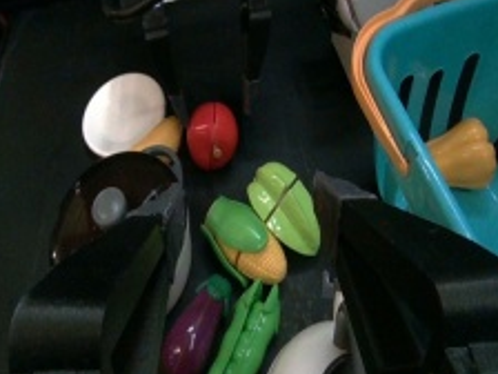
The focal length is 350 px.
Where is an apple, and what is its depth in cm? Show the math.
Pixel: (214, 132)
Edges: (187, 135), (238, 135)
Size in pixels = 238 - 187 = 51 px
Actual size ~ 5.3 cm
Depth = focal length * actual size / size in pixels = 350 * 5.3 / 51 = 36.4 cm
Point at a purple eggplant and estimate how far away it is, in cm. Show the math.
Pixel: (192, 337)
Edges: (176, 320), (214, 338)
Size in pixels = sqrt((214 - 176)**2 + (338 - 320)**2) = 42 px
Actual size ~ 3.2 cm
Depth = focal length * actual size / size in pixels = 350 * 3.2 / 42 = 26.7 cm
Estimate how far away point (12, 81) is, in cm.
48.9
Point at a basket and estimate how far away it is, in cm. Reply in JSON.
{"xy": [450, 92], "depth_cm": 32.1}
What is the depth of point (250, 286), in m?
0.307
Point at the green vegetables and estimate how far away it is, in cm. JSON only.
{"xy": [274, 217], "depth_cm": 31.3}
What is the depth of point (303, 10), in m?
0.502
